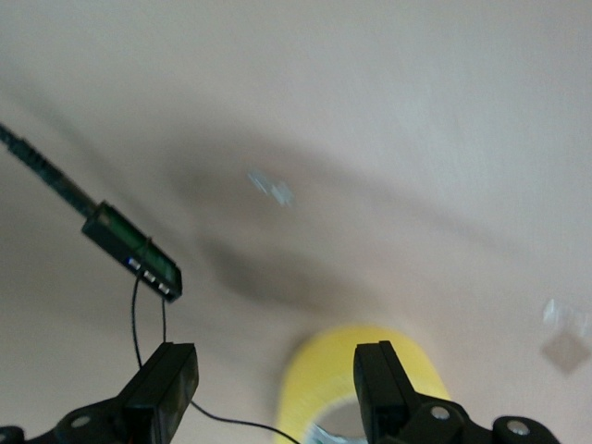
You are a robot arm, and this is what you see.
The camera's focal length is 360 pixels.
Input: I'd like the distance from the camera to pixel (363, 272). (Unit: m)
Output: About 0.231 m.
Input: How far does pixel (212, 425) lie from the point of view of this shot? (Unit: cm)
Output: About 26.4 cm.
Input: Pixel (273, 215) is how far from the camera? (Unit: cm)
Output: About 22.3 cm.
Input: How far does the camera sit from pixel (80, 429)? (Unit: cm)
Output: About 9.0 cm.
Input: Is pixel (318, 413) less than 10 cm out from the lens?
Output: Nope.
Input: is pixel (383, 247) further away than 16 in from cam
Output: Nope.
